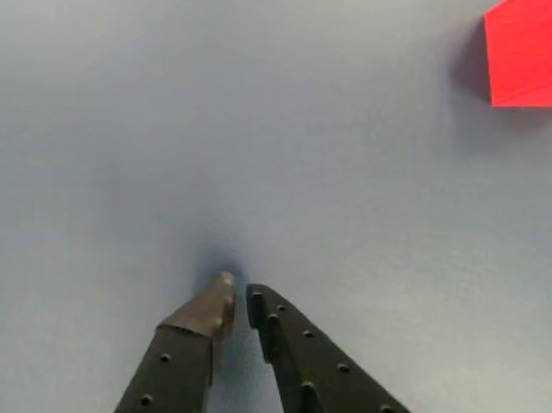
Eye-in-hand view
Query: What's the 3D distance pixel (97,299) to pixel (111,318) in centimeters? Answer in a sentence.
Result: The 3D distance between pixel (97,299) and pixel (111,318) comes to 0.7 cm.
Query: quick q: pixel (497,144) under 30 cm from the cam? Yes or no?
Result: Yes
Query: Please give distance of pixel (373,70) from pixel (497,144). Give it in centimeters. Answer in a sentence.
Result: The real-world distance between pixel (373,70) and pixel (497,144) is approximately 4.0 cm.
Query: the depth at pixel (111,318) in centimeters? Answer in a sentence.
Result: Judging by eye, pixel (111,318) is 15.1 cm from the camera.
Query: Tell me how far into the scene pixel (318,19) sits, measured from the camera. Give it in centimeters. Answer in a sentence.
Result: Judging by eye, pixel (318,19) is 16.3 cm from the camera.
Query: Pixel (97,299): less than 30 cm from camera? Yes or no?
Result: Yes
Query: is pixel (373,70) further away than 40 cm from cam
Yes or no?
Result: No
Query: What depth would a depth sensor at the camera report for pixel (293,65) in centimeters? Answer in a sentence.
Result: The distance between the camera and pixel (293,65) comes out to 16.1 cm.
